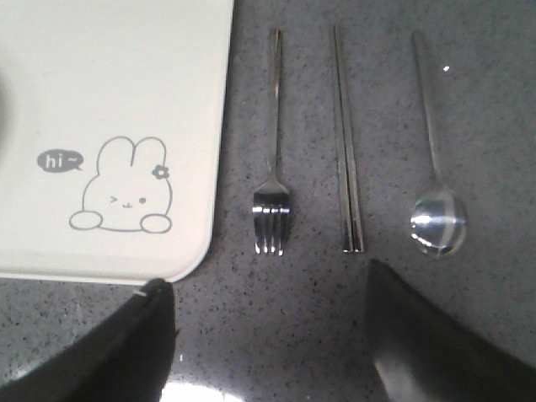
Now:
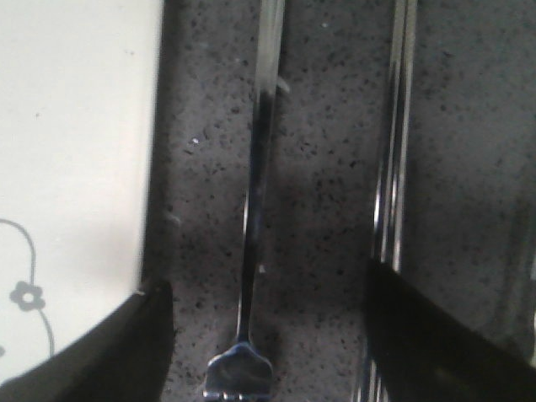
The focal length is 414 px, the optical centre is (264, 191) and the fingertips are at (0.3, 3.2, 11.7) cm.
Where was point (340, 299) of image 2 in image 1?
[324, 171]
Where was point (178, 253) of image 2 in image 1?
[236, 152]
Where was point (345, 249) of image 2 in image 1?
[324, 146]
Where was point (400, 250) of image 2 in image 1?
[353, 145]
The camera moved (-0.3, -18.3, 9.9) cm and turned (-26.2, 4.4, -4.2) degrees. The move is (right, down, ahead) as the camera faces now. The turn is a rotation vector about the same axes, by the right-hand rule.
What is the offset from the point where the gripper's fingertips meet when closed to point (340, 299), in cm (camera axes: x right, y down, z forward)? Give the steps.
Same point in image 1: (324, 171)
Lens distortion: small
With the camera's turn undone = (324, 171) rotated by (26.2, -4.4, 4.2) degrees = (306, -33)
Shift in y = -33 − 299 = -332 px
Pixels from centre = -33 − 191 = -224 px
Depth = (focal length × move down − pixels from centre × move ahead) / shift = (414 × (-18.3) − (-224) × 9.9) / (-332) = (-7576.2 − (-2217.6)) / (-332) = -5358.6 / (-332) = 16.1 cm
Right of the camera = (x − centre x) × depth / focal length = (340 − 264) × 16.1 / 414 = 3.0 cm
Down from the camera = (y − centre y) × depth / focal length = (299 − 191) × 16.1 / 414 = 4.2 cm
Offset = (right, down, depth) − fingertips = (3.0, 4.2, 16.1) − (0.3, 3.2, 11.7) = (2.7, 1.0, 4.4) cm
Between the fingers? no
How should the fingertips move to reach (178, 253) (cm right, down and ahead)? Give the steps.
Same point in image 1: (236, 152)
Lens distortion: small
With the camera's turn undone = (236, 152) rotated by (26.2, -4.4, 4.2) degrees = (207, -69)
Shift in y = -69 − 253 = -322 px
Pixels from centre = -69 − 191 = -260 px
Depth = (focal length × move down − pixels from centre × move ahead) / shift = (414 × (-18.3) − (-260) × 9.9) / (-322) = (-7576.2 − (-2574)) / (-322) = -5002.2 / (-322) = 15.5 cm
Right of the camera = (x − centre x) × depth / focal length = (178 − 264) × 15.5 / 414 = -3.2 cm
Down from the camera = (y − centre y) × depth / focal length = (253 − 191) × 15.5 / 414 = 2.3 cm
Offset = (right, down, depth) − fingertips = (-3.2, 2.3, 15.5) − (0.3, 3.2, 11.7) = (-3.5, -0.9, 3.8) cm
Between the fingers? no
